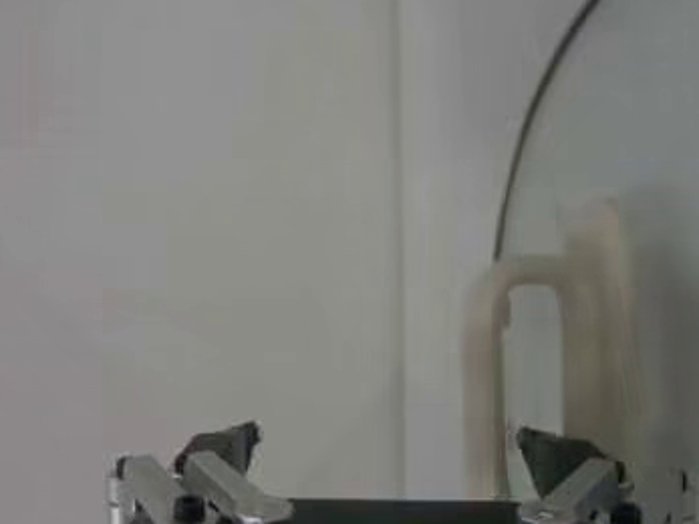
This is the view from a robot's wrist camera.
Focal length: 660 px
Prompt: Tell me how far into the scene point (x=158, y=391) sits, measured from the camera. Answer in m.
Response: 0.522 metres

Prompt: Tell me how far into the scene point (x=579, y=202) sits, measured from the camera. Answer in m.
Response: 0.271 metres

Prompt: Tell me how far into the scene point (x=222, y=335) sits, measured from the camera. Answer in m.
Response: 0.527 metres

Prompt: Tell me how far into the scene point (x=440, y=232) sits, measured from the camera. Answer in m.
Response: 0.439 metres

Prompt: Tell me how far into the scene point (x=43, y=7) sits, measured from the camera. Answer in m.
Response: 0.500 metres

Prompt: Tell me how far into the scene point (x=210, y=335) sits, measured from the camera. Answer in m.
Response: 0.526 metres

